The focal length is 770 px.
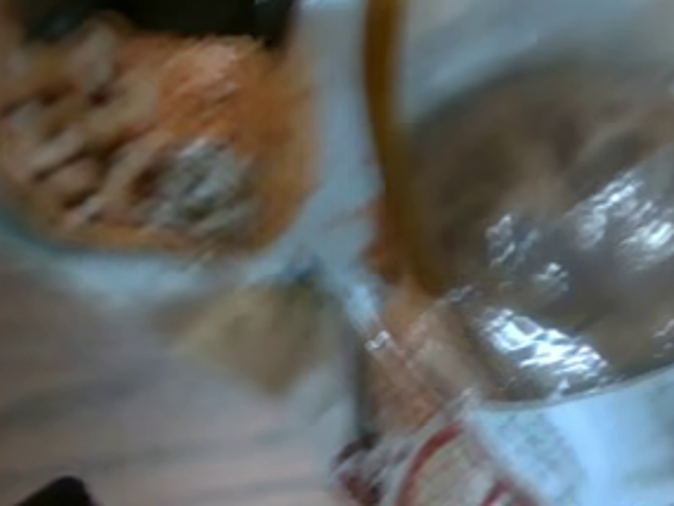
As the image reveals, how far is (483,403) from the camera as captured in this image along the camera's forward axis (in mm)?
89

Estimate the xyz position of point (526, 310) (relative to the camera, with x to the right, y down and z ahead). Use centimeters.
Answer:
(2.1, 0.7, 8.6)

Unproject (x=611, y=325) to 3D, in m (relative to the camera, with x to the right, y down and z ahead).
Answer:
(0.031, 0.008, 0.086)

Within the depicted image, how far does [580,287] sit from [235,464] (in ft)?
0.259

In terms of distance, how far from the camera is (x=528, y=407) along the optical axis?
0.088 m

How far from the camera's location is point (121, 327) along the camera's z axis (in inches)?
4.58

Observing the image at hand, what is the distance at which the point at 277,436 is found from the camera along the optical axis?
5.33 inches

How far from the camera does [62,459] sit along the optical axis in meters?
0.134

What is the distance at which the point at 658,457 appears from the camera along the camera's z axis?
90 millimetres

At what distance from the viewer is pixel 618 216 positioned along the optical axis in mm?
83

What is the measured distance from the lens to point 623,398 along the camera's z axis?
87 millimetres

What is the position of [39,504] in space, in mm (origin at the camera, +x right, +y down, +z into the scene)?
(-30, 26, 80)

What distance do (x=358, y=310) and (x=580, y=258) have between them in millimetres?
25

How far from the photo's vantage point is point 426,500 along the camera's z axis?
0.101 metres
